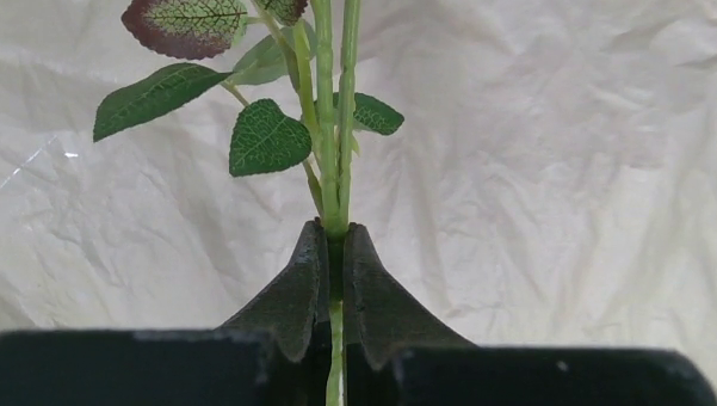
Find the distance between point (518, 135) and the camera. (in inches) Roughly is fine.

10 inches from the camera.

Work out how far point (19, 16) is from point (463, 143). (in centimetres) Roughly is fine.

19 centimetres

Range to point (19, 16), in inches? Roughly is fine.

That's 7 inches.

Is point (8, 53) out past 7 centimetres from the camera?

yes

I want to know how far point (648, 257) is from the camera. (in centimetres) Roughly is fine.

Approximately 26 centimetres.

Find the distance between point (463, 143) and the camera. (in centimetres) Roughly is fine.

24 centimetres.

